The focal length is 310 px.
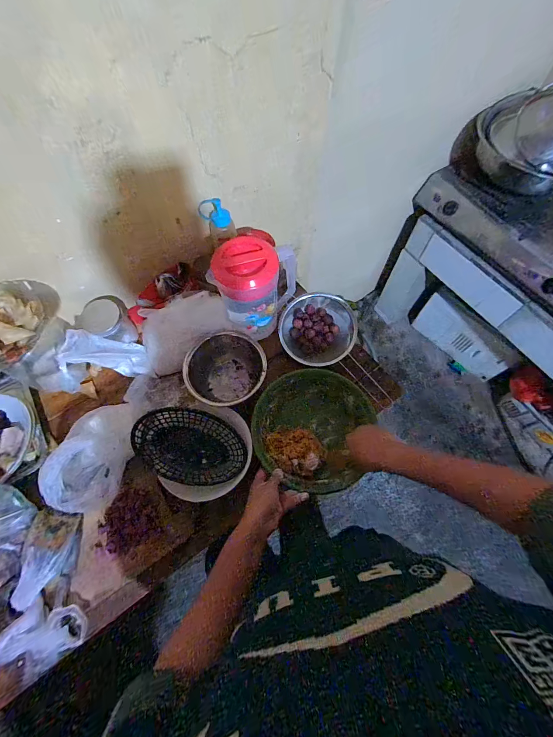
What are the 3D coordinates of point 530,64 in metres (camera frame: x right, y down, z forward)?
(1.090, -1.301, 1.310)

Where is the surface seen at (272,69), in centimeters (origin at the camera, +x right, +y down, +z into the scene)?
(-0.8, -57.4, 58.6)

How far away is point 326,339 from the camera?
2.375 feet

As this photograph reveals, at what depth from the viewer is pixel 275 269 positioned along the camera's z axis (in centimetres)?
59.6

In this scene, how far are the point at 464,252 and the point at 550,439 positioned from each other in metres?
0.934

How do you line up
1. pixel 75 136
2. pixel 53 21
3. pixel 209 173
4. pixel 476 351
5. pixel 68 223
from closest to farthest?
pixel 53 21 < pixel 75 136 < pixel 68 223 < pixel 209 173 < pixel 476 351

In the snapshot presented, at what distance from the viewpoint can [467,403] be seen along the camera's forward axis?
156.6 cm

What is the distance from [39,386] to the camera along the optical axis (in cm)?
72.1

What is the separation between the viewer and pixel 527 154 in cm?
93.9

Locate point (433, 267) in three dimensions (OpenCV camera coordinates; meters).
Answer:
(0.657, -0.424, 1.283)

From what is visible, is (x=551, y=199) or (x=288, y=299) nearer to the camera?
(x=288, y=299)

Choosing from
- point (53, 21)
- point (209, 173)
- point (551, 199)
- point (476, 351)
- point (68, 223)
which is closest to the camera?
point (53, 21)

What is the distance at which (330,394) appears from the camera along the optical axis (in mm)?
685

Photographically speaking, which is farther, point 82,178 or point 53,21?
point 82,178

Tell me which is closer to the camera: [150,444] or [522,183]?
[150,444]

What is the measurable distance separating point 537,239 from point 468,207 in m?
0.255

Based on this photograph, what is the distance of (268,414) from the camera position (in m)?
0.651

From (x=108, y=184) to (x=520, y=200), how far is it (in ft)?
3.904

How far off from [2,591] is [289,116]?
3.641 feet

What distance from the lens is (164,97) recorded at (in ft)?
1.716

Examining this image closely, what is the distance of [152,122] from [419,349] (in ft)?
5.093

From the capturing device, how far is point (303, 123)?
2.315 feet

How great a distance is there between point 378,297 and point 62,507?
1.609 m
